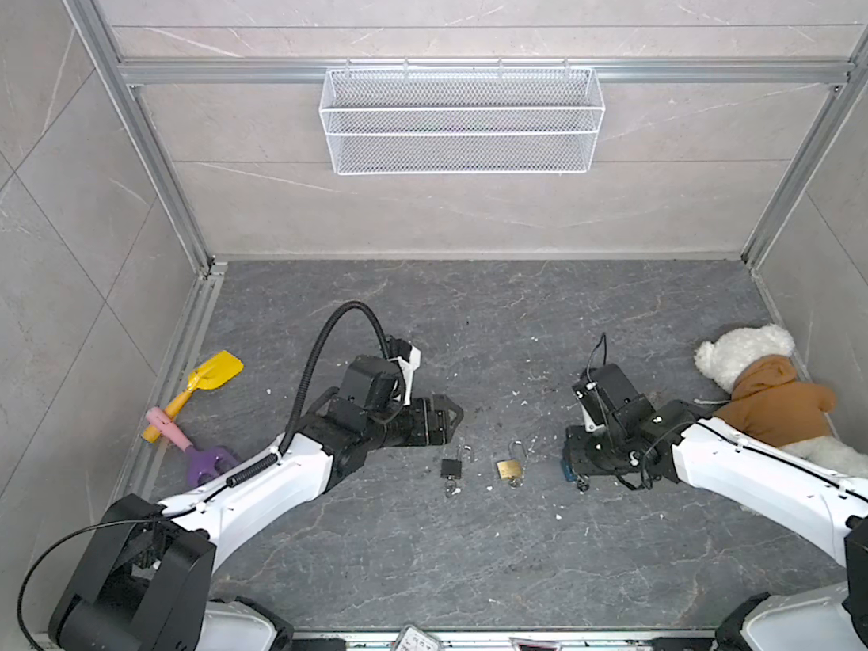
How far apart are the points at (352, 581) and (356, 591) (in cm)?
1.5
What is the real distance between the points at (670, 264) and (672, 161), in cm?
23.3
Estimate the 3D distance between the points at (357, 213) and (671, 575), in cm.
85.1
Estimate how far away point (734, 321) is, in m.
1.135
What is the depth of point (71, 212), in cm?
84.4
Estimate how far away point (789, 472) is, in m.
0.516
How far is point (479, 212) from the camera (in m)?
1.179
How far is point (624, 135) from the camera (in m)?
1.049
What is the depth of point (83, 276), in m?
0.881
